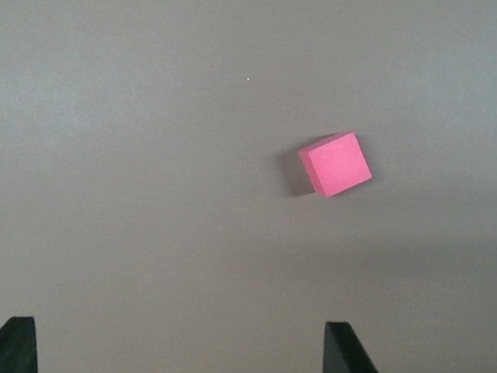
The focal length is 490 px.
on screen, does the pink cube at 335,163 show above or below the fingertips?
above
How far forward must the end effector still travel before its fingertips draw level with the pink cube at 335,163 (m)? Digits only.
0.418
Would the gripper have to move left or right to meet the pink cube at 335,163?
right
